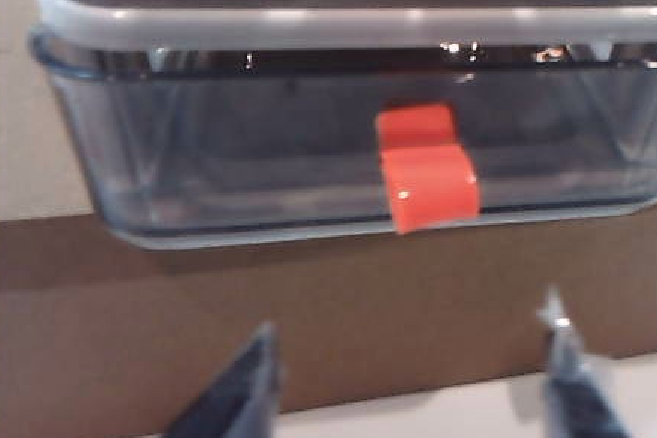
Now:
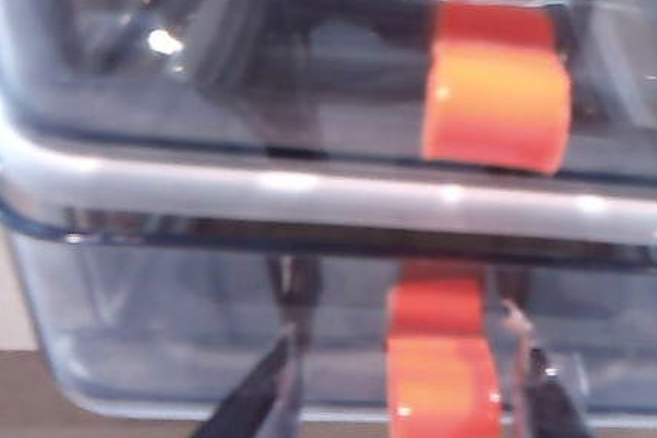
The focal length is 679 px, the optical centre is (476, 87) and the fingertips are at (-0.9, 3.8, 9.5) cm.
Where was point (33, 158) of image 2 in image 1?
[74, 12]
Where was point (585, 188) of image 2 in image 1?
[517, 0]
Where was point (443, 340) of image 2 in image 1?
[425, 147]
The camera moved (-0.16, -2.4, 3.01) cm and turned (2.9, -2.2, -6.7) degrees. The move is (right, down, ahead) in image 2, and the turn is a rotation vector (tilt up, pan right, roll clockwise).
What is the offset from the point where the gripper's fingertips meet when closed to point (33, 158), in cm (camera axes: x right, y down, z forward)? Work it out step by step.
In image 1: (74, 12)
Lens distortion: small
Without the rotation = (74, 12) rotated by (-2.9, 2.2, 6.7) degrees = (120, 4)
Parallax in y = 4 - 158 = -154 px
Pixels from centre = 4 - 87 = -83 px
Depth = (focal length * move down - pixels from centre * move ahead) / parallax = (679 * (-2.4) - (-83) * 3.01) / (-154) = (-1629.6 - (-249.83)) / (-154) = -1379.77 / (-154) = 9.0 cm
Right of the camera = (x - centre x) * depth / focal length = (33 - 476) * 9.0 / 679 = -5.9 cm
Down from the camera = (y - centre y) * depth / focal length = (158 - 87) * 9.0 / 679 = 0.9 cm
From the fingertips = (right, down, depth) - fingertips = (-5.9, 0.9, 9.0) - (-0.9, 3.8, 9.5) = (-5.0, -2.9, -0.5) cm
Would the fingertips close on that exact spot? no
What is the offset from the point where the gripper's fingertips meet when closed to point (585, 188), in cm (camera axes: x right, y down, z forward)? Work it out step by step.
In image 1: (517, 0)
Lens distortion: small
Without the rotation = (517, 0) rotated by (-2.9, 2.2, 6.7) degrees = (551, 41)
Parallax in y = 41 - 188 = -147 px
Pixels from centre = 41 - 87 = -46 px
Depth = (focal length * move down - pixels from centre * move ahead) / parallax = (679 * (-2.4) - (-46) * 3.01) / (-147) = (-1629.6 - (-138.46)) / (-147) = -1491.14 / (-147) = 10.1 cm
Right of the camera = (x - centre x) * depth / focal length = (585 - 476) * 10.1 / 679 = 1.6 cm
Down from the camera = (y - centre y) * depth / focal length = (188 - 87) * 10.1 / 679 = 1.5 cm
From the fingertips = (right, down, depth) - fingertips = (1.6, 1.5, 10.1) - (-0.9, 3.8, 9.5) = (2.5, -2.3, 0.6) cm
Would the fingertips close on that exact spot? no
